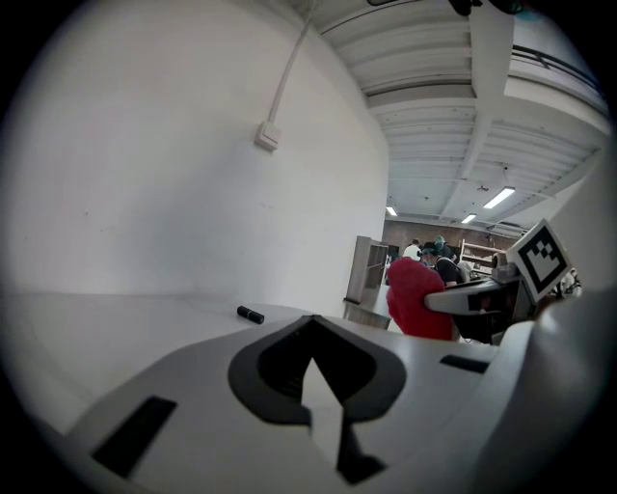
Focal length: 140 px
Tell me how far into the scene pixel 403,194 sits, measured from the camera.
about 344.0 cm
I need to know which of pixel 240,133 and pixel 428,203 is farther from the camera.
pixel 428,203
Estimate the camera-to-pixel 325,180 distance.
about 77.3 cm
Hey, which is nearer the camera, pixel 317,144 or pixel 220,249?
pixel 220,249
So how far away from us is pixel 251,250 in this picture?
about 51.9 cm
